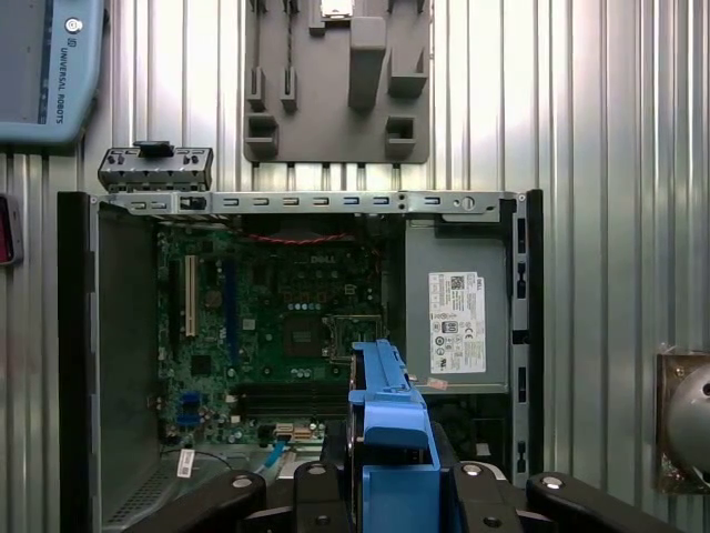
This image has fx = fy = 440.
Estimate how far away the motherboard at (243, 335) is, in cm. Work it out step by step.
Real size ≈ 24.2 cm
Edges: (159, 335), (384, 335)
Size in the image = 384 − 159 = 225 px
Depth = focal length × real size / size in the image = 440 × 24.2 / 225 = 47.3 cm
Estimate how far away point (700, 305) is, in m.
0.499
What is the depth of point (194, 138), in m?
0.490
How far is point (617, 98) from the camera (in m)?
0.500
